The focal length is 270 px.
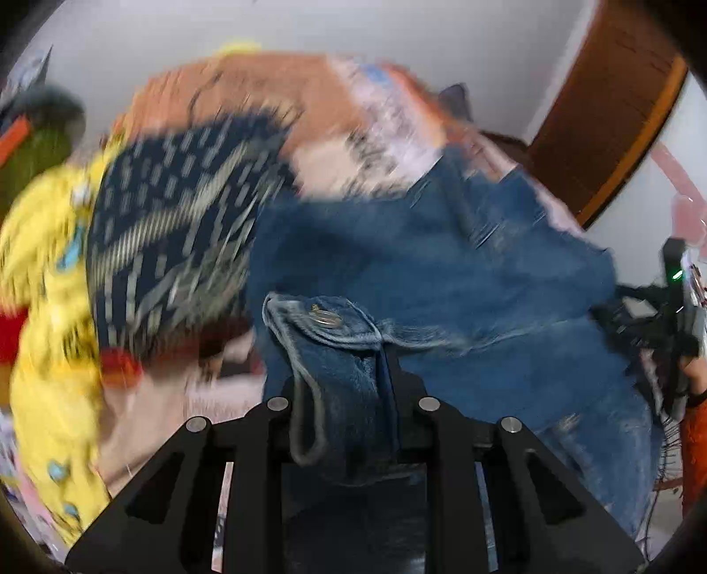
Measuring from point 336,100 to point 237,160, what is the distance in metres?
0.31

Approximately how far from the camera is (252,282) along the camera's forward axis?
164 mm

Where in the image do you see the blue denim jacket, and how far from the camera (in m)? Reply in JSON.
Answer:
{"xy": [442, 274], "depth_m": 0.231}

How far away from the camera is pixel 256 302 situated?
162mm

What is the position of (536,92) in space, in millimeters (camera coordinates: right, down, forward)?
(1343, -1417, 1264)

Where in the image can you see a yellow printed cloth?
(49, 283)

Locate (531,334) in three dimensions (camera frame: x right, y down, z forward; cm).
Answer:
(15.8, 4.3, 20.1)

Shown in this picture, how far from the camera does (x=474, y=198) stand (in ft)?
0.86

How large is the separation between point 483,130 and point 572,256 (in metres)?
1.81

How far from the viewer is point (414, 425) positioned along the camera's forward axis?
0.07 m

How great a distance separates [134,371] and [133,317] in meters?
0.13

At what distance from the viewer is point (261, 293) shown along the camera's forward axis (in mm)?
164

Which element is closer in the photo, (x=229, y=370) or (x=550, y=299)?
(x=229, y=370)

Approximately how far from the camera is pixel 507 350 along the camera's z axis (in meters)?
0.19

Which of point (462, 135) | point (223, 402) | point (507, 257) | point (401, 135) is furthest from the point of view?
point (462, 135)

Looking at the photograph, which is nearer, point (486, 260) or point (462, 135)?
point (486, 260)

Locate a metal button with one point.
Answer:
(325, 316)

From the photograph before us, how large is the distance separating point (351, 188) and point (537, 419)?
0.31 m

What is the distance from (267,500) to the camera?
4.3 centimetres

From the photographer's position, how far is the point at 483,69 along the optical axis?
3.670ft
